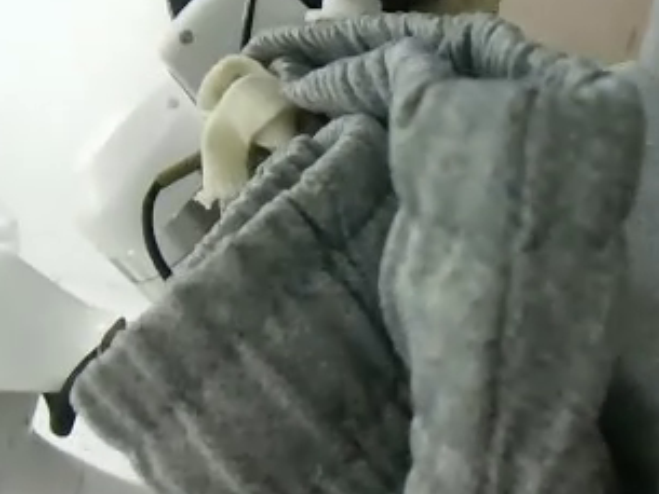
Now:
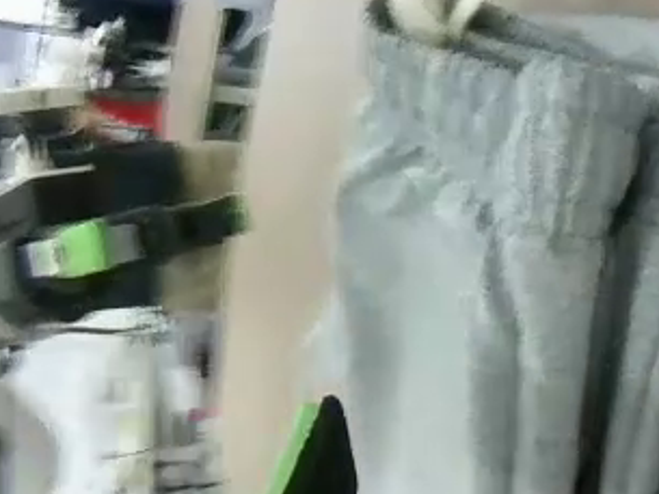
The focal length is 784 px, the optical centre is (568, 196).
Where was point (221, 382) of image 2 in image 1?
hidden
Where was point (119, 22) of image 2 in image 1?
out of view
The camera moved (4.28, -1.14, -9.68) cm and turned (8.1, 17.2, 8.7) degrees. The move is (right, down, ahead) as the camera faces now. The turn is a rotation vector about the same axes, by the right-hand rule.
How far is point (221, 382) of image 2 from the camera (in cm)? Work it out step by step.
Match in image 1: hidden, so can't triangulate
Estimated depth ≈ 84.2 cm
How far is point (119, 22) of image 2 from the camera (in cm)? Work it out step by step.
Match in image 1: out of view, so can't triangulate
Estimated depth ≈ 347.4 cm
